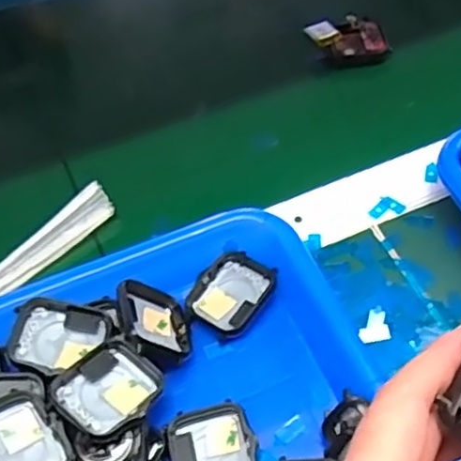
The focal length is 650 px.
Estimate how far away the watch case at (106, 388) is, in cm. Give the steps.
Opposite edges: (67, 420), (150, 361)
Physical size ~ 4.6 cm
Size in the image = sqrt((150 - 67)**2 + (420 - 361)**2) = 102 px
Depth = focal length * physical size / size in the image = 650 * 4.6 / 102 = 29.3 cm
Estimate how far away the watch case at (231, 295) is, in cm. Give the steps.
Opposite edges: (253, 259), (206, 325)
Physical size ~ 4.3 cm
Size in the image = sqrt((253 - 206)**2 + (325 - 259)**2) = 81 px
Depth = focal length * physical size / size in the image = 650 * 4.3 / 81 = 34.5 cm
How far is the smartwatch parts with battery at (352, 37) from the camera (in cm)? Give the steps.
Opposite edges: (304, 29), (390, 52)
Physical size ~ 6.5 cm
Size in the image = sqrt((390 - 304)**2 + (52 - 29)**2) = 89 px
Depth = focal length * physical size / size in the image = 650 * 6.5 / 89 = 47.5 cm
